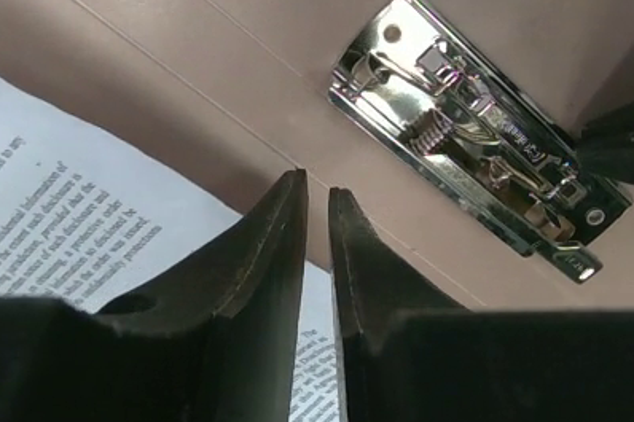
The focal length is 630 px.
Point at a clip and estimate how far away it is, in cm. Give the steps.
Location: (473, 123)
Edges: (443, 190), (527, 97)
Apparent size = sqrt((527 - 443)^2 + (190 - 97)^2) = 125 px
True size: about 3.5 cm
Depth = focal length * true size / apparent size = 630 * 3.5 / 125 = 17.6 cm
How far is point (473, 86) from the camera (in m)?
0.17
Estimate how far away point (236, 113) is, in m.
0.17
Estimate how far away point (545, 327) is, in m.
0.03
